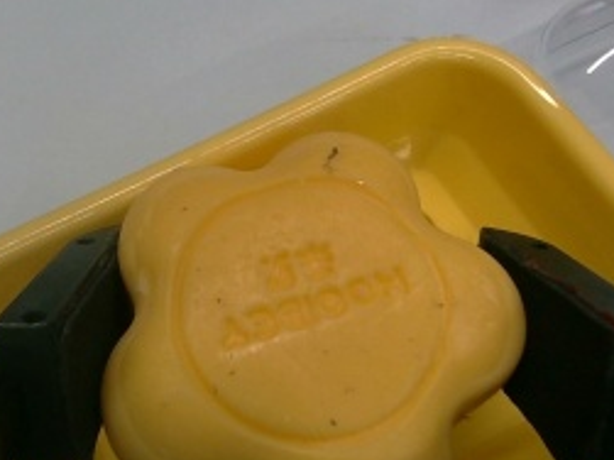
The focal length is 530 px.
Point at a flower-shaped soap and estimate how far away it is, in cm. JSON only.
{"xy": [309, 333], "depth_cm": 6.1}
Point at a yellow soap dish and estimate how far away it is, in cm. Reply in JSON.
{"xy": [495, 123], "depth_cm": 11.2}
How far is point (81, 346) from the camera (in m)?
0.070
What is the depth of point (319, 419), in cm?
5.7
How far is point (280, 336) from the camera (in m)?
0.061
